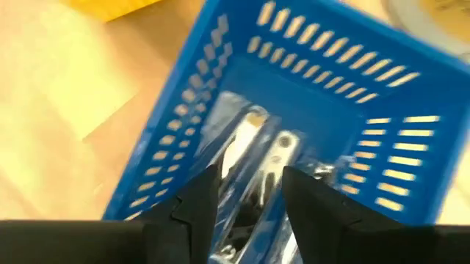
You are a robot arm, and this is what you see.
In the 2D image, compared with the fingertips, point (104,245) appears lower.
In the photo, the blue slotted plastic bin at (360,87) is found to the right of the gripper.
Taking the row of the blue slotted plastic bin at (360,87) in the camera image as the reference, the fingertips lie below it.
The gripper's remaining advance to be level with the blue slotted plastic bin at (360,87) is 31mm.
